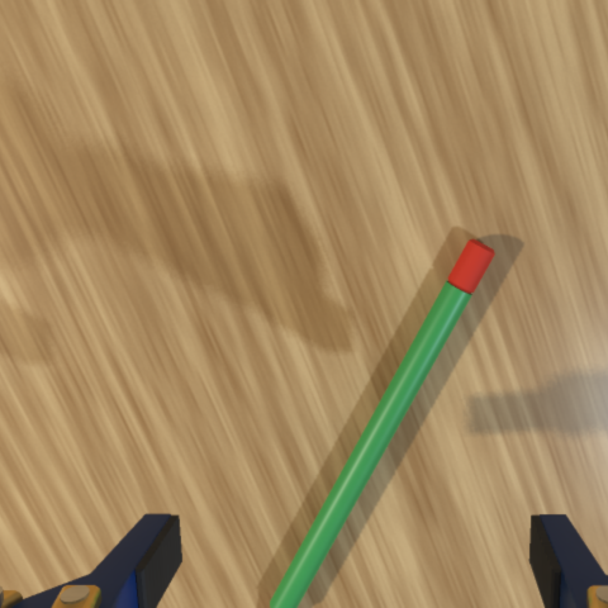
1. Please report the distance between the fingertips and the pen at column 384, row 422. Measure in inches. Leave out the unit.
2
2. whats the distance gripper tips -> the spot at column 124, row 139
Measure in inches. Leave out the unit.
5
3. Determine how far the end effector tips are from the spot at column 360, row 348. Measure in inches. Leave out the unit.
3
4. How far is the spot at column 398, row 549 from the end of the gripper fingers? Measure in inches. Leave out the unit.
3
